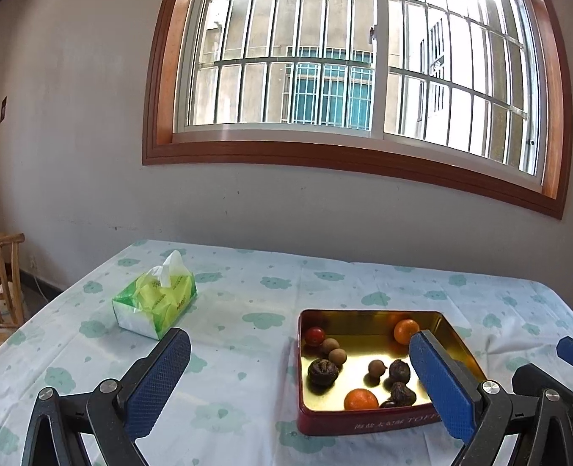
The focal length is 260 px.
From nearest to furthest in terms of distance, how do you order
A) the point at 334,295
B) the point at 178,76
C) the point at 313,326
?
1. the point at 313,326
2. the point at 334,295
3. the point at 178,76

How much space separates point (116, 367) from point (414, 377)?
420 mm

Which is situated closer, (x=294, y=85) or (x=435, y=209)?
(x=435, y=209)

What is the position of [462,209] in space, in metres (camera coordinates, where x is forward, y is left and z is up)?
(0.656, -0.528, 0.082)

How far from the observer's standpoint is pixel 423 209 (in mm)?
682

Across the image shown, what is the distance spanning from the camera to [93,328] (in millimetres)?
329

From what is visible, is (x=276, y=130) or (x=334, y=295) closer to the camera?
(x=334, y=295)

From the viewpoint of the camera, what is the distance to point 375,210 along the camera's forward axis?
713mm

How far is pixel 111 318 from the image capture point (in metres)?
0.365

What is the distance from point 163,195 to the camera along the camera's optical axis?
82.4 centimetres

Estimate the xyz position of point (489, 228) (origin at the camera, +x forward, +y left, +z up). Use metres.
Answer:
(0.648, -0.648, 0.028)

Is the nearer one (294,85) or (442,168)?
(442,168)

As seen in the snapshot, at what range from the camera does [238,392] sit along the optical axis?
0.885 ft

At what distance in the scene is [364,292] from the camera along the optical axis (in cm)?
50.9

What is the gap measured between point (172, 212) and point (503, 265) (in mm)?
1166

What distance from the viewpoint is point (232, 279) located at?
1.746 feet

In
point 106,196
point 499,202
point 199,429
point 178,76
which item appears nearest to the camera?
point 199,429

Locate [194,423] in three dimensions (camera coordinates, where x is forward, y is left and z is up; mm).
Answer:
(218, 106, -206)

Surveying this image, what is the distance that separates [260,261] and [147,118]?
63.1 cm

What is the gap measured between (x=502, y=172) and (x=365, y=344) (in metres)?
0.807

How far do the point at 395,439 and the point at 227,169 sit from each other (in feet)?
2.487

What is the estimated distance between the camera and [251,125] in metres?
0.840

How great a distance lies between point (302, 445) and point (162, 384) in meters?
0.214
